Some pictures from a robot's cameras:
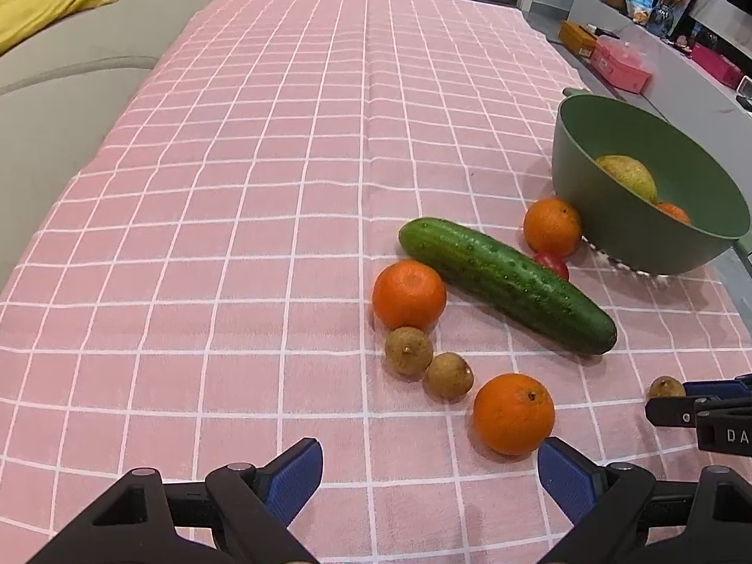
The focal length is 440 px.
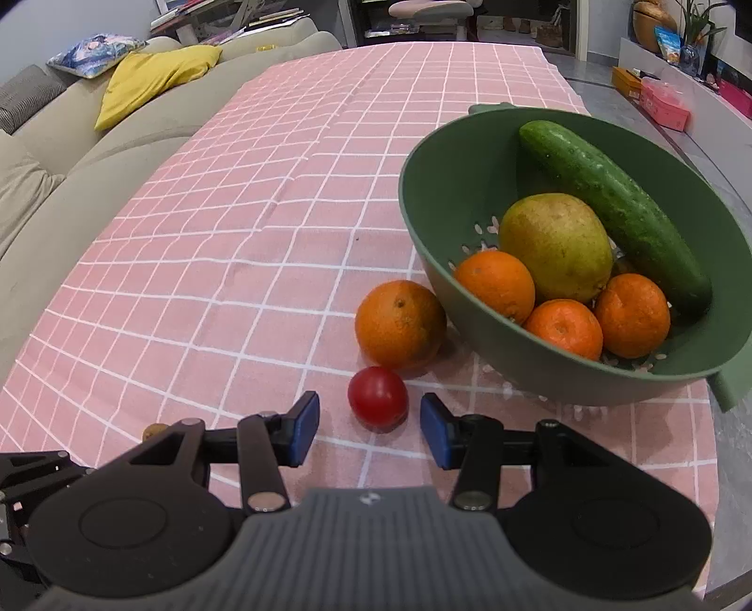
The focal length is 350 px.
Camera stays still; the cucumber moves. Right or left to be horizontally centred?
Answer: left
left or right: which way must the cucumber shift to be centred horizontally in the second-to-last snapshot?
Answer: left
